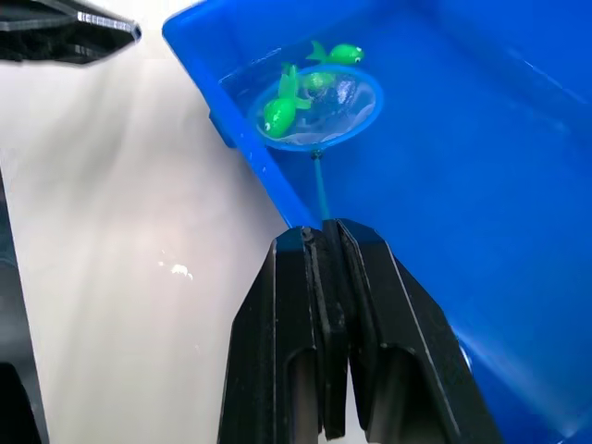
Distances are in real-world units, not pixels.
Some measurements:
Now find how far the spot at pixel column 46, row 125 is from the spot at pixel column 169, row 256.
about 0.189 m
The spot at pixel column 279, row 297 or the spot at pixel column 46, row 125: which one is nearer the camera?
the spot at pixel column 279, row 297
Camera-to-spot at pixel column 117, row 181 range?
about 0.273 m
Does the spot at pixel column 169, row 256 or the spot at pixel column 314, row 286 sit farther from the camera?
the spot at pixel column 169, row 256
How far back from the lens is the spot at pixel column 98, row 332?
about 0.219 m
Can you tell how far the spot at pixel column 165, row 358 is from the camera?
about 0.204 m
